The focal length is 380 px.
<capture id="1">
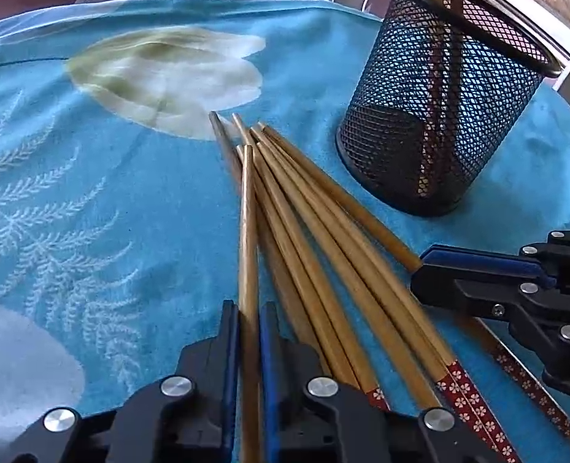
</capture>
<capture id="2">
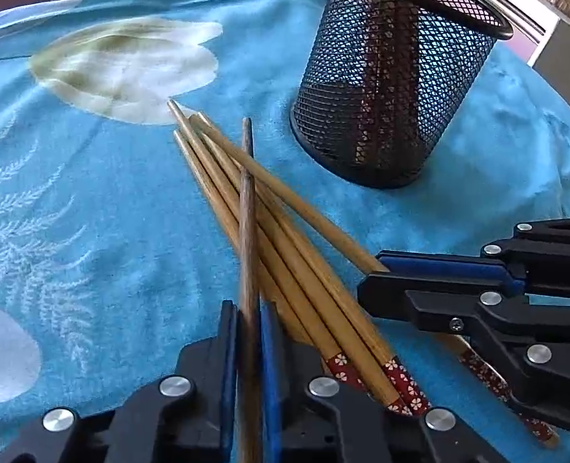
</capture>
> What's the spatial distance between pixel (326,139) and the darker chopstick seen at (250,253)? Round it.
That's roughly 0.07 m.
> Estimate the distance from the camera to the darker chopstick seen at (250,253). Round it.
It's about 0.13 m away.
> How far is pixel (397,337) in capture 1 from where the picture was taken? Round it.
0.14 m or so.
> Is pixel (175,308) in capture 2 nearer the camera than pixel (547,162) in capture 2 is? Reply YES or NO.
YES
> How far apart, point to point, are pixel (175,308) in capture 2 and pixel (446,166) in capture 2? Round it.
Close to 0.17 m.
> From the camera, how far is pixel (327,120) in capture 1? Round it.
It's about 0.21 m away.
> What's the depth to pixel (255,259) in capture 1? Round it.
Its depth is about 0.14 m.
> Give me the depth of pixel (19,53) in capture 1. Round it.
About 0.18 m from the camera.
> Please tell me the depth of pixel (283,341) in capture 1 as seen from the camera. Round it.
Depth: 0.10 m.
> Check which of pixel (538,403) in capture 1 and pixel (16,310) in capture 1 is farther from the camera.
Pixel (538,403) in capture 1, I'd say.
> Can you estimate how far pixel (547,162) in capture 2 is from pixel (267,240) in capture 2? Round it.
Approximately 0.26 m.
